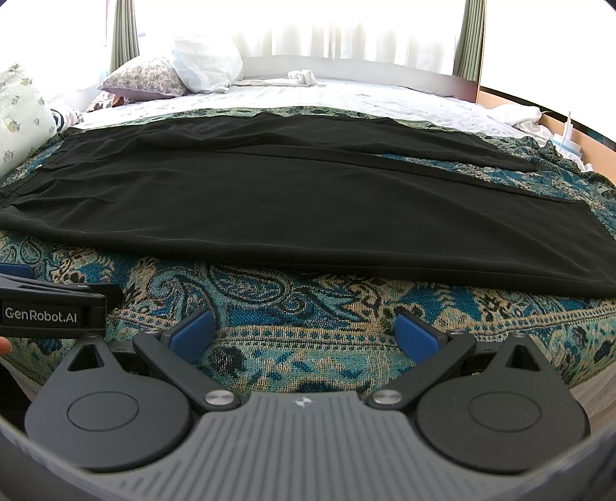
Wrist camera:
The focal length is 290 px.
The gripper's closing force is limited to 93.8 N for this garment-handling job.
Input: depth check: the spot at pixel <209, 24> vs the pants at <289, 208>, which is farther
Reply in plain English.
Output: Of the spot at pixel <209, 24> and the pants at <289, 208>, the one sitting further away is the spot at pixel <209, 24>.
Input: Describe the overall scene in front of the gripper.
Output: The gripper faces a bed in a bright room, with a black garment laid flat across a patterned blue and beige cover. Pillows and a white bag sit toward the far left, and light comes through sheer curtains at the back.
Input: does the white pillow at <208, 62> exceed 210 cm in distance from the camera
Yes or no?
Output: No
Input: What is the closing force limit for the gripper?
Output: The closing force limit is 93.8 N.
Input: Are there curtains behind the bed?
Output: Yes, there are curtains at the window behind the bed.
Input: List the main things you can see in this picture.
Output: I can see a black garment, a patterned bedspread, a bed, pillows, a white plastic bag, curtains and a gripper with blue-padded fingers.
